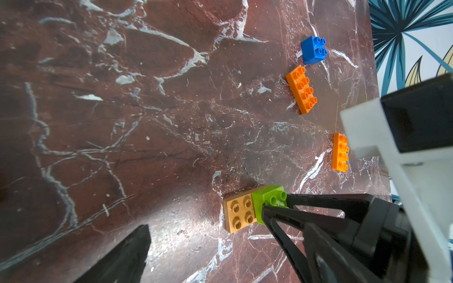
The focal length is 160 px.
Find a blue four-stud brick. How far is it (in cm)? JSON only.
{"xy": [313, 50], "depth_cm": 24.7}
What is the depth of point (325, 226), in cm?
10.3
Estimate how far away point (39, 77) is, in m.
0.105
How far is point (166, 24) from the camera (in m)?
0.150
